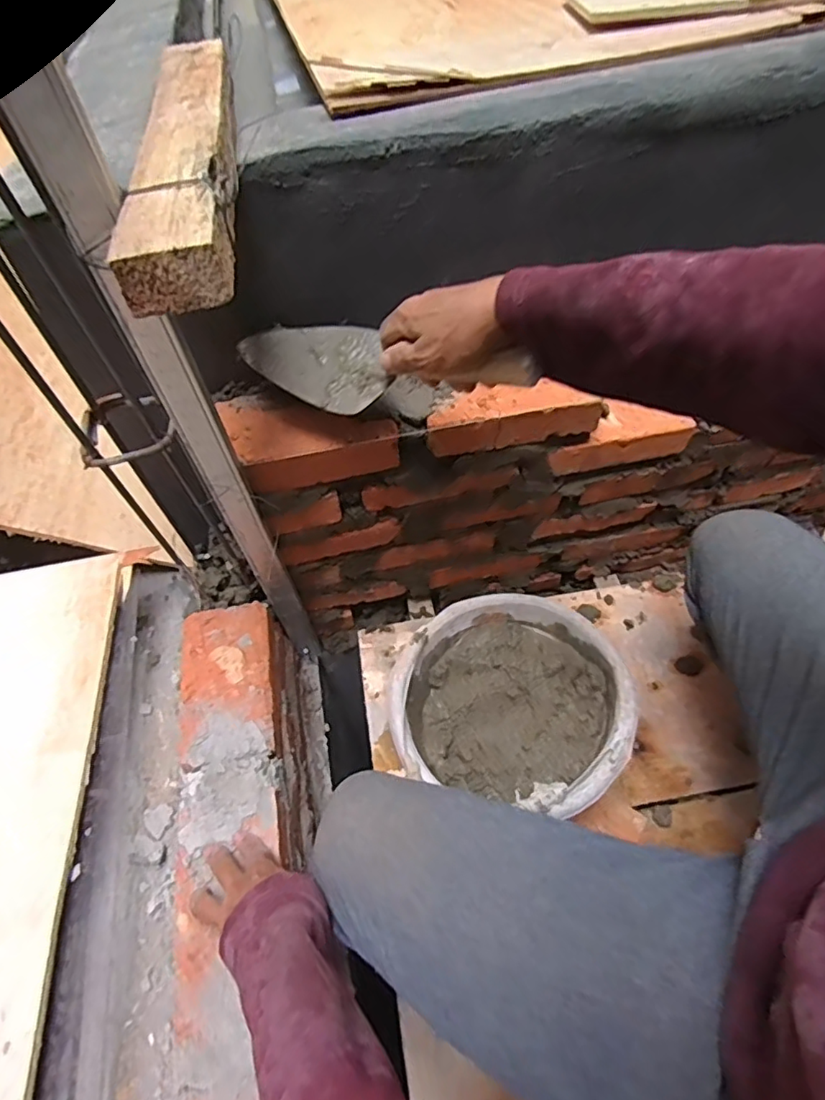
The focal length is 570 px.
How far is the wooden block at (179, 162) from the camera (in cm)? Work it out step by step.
Endpoints: (179, 45), (168, 313)
Physical size ≈ 20.6 cm
Size in pixels = sqrt((179 - 168)^2 + (313 - 45)^2) = 268 px
Distance = focal length * physical size / size in pixels = 570 * 20.6 / 268 = 43.8 cm
